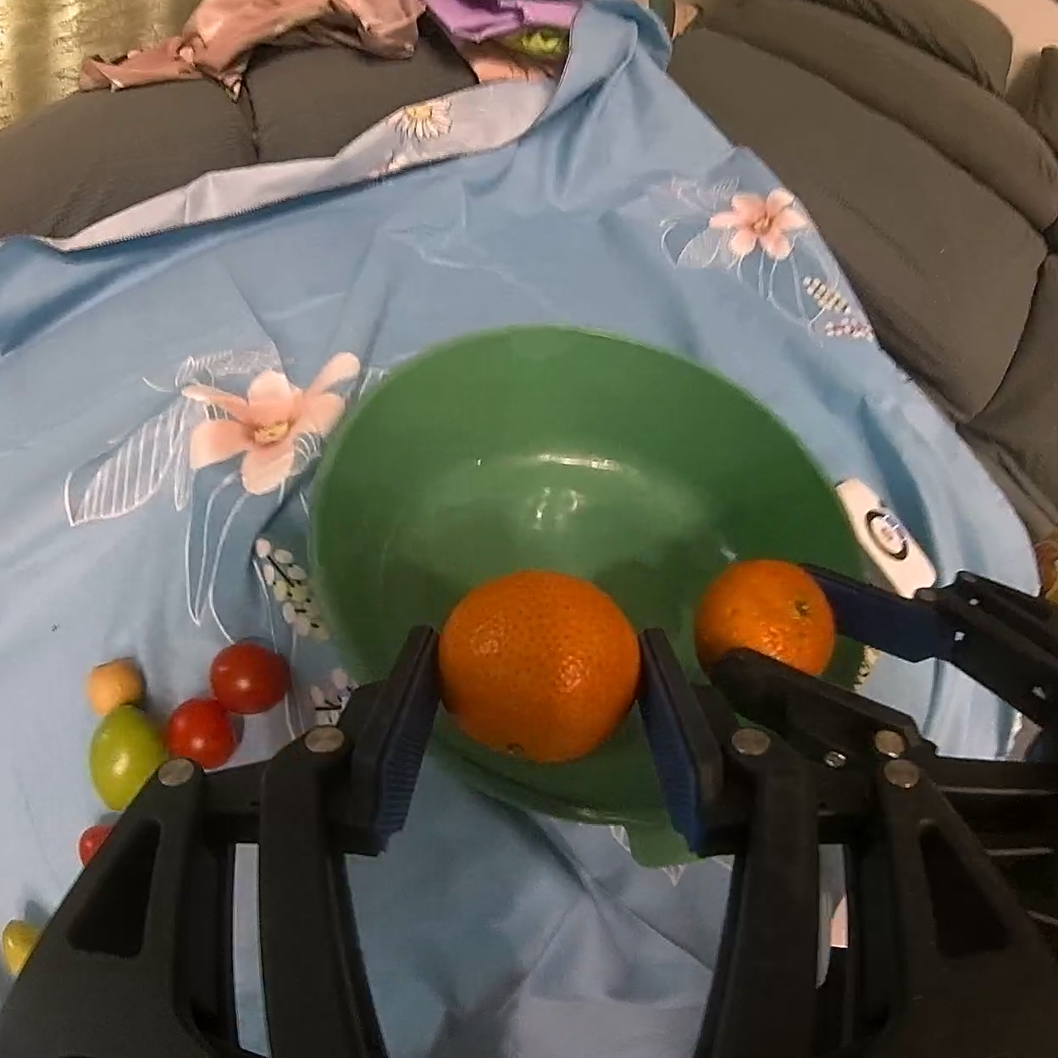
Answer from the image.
Were the wrist camera rolled upside down about its lens axis, would the yellow-green fruit at pixel column 126, row 746 show up to the left or right of the large round orange at pixel column 540, row 661?
Right
Held up as a printed transparency and seen from its printed side, which side of the yellow-green fruit at pixel column 126, row 746 would the large round orange at pixel column 540, row 661 be on, right or left?
Right
Suppose the image is cut in two down the middle and only the right piece is saved. Is the red tomato at pixel column 248, row 677 in the saved piece?
No
Where, left or right, would the red tomato at pixel column 248, row 677 be in a left-right mirrored copy of the picture?
Right
